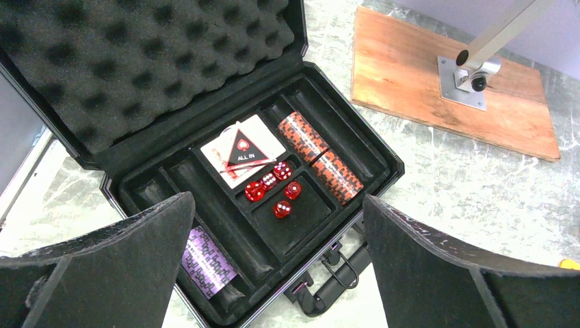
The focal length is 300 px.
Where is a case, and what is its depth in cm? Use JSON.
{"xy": [156, 167], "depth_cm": 33.8}
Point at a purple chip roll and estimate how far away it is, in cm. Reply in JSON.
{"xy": [210, 270], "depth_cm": 30.3}
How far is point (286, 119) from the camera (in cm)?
39.5
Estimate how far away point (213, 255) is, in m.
0.31
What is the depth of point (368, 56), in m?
0.52
